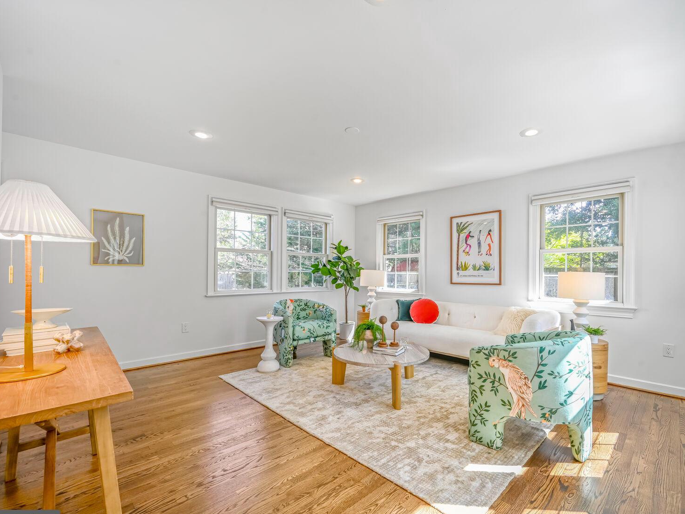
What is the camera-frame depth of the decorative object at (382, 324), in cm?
311.2
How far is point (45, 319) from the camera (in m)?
1.557
